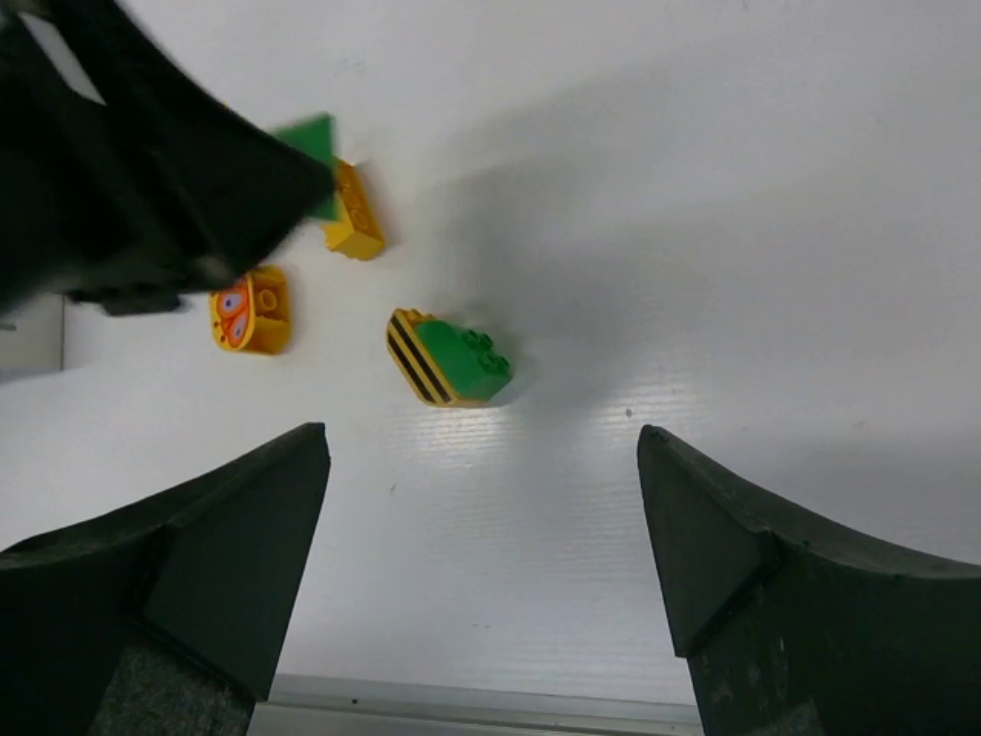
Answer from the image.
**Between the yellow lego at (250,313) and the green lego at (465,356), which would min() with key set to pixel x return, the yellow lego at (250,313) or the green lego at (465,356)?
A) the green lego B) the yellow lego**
B

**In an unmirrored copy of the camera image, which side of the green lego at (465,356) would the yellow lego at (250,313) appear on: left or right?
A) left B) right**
A

